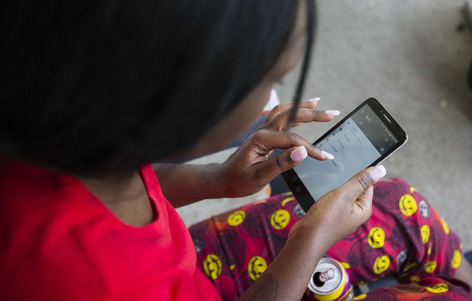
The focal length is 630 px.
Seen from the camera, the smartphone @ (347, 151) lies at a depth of 71.0 cm.
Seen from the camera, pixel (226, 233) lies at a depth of 72.2 cm.
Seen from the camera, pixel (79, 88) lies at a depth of 43.4 cm.
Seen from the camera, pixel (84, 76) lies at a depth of 43.3 cm.
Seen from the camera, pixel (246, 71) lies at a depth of 45.3 cm.
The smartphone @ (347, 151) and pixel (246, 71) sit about 28.8 cm from each other.
